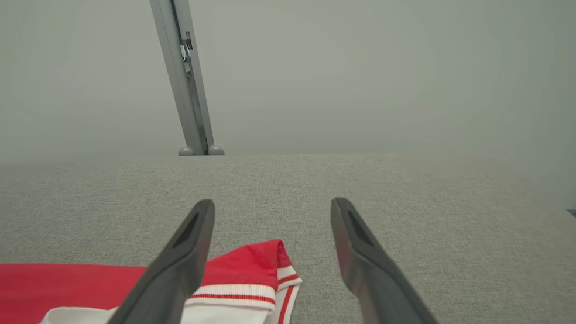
Depth reading at pixel (429,221) in millimeters? Reply in plain English.
=> Around 288mm.
I need the actual distance from pixel (295,192) to pixel (56,117), not the on-screen one. Measure in millimeters. Reply in plain English.
=> About 715mm apart.
Depth reading at pixel (56,117) in millimeters? Reply in plain English.
=> Somewhere near 698mm.
Please compute the straight-line distance between pixel (92,93) and pixel (82,29). Measure in millimeters. Reply in plain English.
=> The distance is about 139mm.
What's the additional depth of pixel (260,132) compared with pixel (295,192) in millimeters? Reply in plain English.
=> Just about 382mm.
the depth at pixel (82,29) in millimeters? Reply in plain English.
=> Depth: 594mm.
